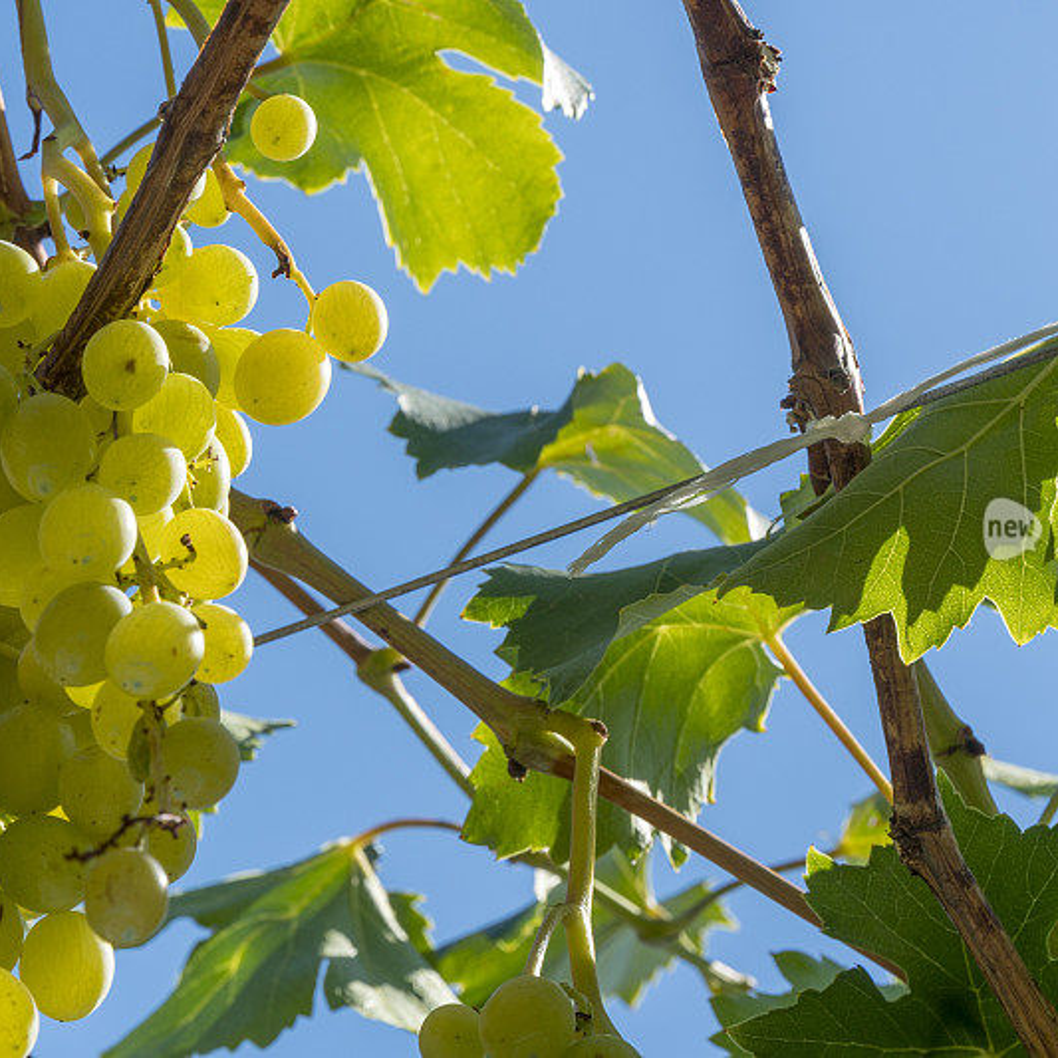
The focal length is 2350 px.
I'm curious how wide the green grape at (66, 965) is. Answer: about 18 mm
Estimate the true distance between the green grape at (66, 965) and the green grape leaf at (1053, 515). Answer: about 245 mm
Pick the farther one: the green grape leaf at (1053, 515) or the green grape at (66, 965). Answer: the green grape leaf
